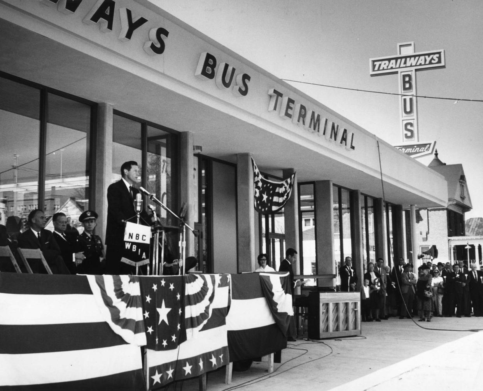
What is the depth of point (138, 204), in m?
6.738
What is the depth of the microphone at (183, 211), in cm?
688.3
